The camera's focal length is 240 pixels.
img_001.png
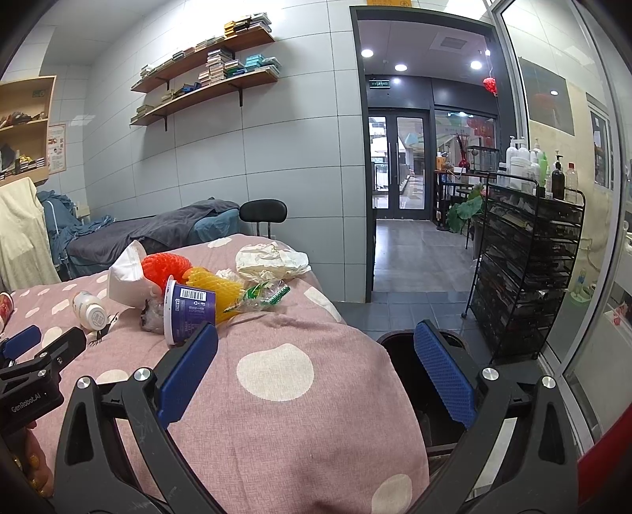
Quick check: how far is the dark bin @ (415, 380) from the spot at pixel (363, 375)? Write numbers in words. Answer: forty-three centimetres
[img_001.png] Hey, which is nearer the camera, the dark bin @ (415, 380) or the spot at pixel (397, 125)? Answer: the dark bin @ (415, 380)
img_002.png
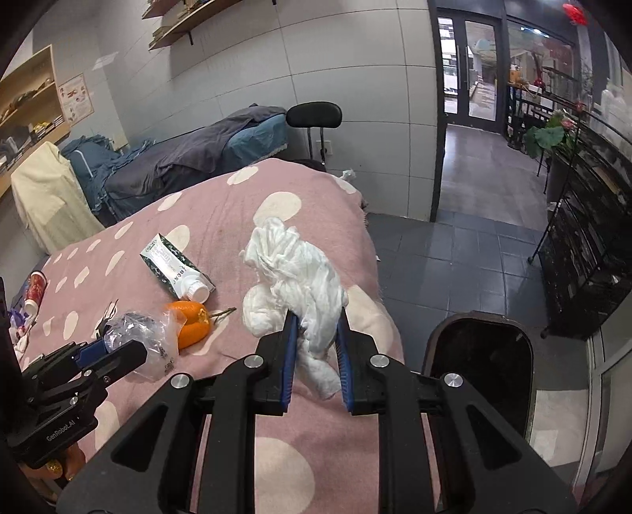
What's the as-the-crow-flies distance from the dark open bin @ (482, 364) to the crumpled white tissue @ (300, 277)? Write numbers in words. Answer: fifty-two centimetres
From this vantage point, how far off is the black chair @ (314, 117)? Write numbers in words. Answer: one hundred four centimetres
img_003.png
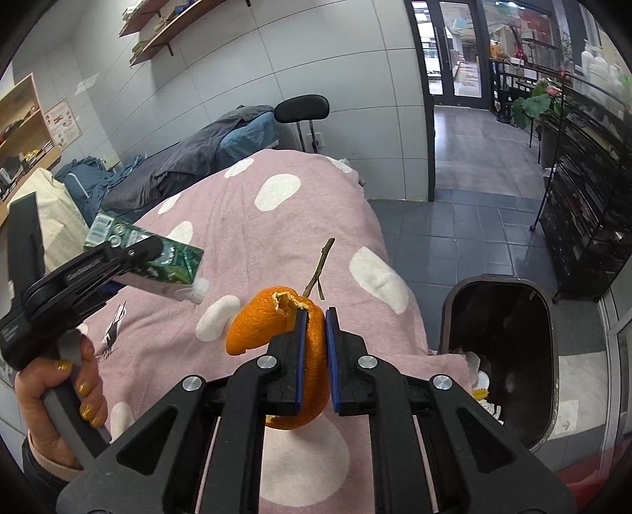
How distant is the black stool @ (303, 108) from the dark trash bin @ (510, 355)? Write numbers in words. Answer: one hundred twenty-four centimetres
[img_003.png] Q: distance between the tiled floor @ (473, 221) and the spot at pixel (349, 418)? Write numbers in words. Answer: one hundred thirty-six centimetres
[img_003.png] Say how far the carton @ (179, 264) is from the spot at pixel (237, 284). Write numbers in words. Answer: eleven centimetres
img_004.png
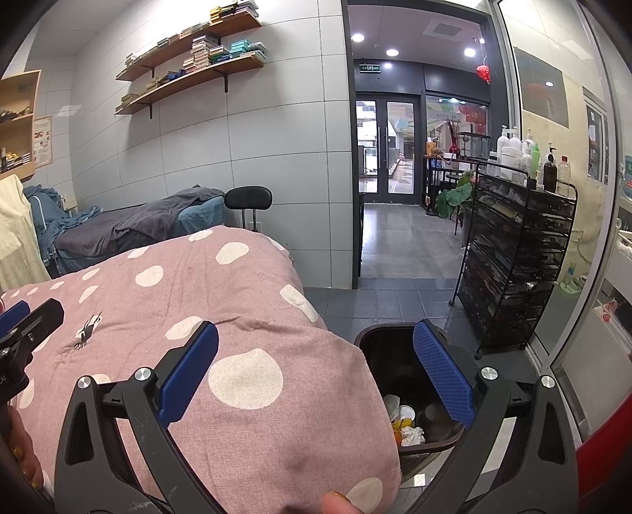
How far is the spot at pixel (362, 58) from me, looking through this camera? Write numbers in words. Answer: three hundred twenty-six centimetres
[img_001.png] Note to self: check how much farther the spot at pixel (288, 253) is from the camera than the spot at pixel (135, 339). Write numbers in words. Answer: twenty centimetres
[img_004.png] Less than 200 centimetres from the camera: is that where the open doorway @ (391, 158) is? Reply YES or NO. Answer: NO
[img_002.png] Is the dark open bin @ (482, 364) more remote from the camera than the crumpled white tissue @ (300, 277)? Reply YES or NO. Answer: YES
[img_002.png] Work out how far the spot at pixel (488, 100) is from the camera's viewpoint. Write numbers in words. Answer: two hundred sixty-two centimetres
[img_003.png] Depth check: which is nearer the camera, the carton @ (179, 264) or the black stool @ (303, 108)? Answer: the carton
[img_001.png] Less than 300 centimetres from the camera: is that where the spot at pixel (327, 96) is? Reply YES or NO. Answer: YES
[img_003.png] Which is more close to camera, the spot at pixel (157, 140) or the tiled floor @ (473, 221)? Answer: the tiled floor @ (473, 221)
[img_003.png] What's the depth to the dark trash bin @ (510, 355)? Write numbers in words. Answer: thirty-eight centimetres
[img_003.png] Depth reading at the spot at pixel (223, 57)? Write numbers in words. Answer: one hundred centimetres
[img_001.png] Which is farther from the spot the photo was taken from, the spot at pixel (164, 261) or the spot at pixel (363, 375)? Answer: the spot at pixel (164, 261)
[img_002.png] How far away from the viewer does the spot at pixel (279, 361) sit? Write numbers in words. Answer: eight centimetres
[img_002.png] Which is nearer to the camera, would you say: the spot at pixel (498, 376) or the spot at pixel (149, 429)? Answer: the spot at pixel (149, 429)
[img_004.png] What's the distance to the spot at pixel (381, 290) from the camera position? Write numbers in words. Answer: one hundred sixty-one centimetres
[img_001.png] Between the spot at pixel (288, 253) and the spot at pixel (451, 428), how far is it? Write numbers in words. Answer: fifty-four centimetres
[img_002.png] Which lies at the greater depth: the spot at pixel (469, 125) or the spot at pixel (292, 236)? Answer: the spot at pixel (469, 125)
